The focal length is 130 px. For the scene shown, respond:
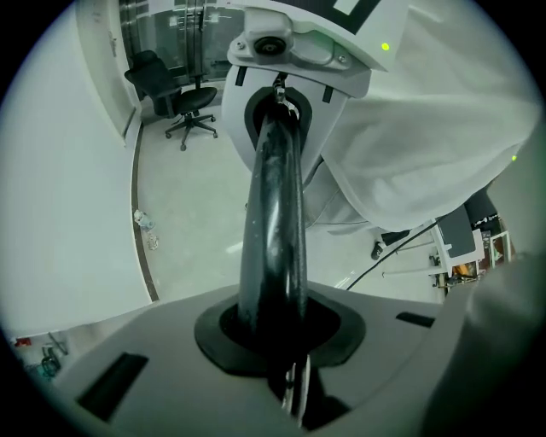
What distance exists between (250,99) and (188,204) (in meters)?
1.17

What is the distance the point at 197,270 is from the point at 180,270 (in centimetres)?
13.7

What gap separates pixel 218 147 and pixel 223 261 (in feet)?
3.96

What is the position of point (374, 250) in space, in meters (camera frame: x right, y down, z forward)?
(1.159, 0.393, 1.261)

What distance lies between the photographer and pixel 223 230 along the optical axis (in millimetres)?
993

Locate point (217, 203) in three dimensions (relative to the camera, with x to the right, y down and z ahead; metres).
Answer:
(-0.497, -0.113, 1.060)

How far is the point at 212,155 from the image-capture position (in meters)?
1.23

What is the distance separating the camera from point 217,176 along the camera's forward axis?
45.50 inches

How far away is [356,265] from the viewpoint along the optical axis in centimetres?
116.1

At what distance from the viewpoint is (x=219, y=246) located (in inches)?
37.12

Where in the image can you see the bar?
[273, 223]

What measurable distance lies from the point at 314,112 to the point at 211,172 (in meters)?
1.30

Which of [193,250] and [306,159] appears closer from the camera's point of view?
[306,159]

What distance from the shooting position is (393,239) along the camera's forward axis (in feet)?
3.64

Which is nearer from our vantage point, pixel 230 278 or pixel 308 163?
pixel 308 163

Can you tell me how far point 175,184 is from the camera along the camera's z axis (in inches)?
40.34

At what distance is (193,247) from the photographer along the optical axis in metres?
0.89

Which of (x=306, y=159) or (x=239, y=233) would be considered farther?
(x=239, y=233)
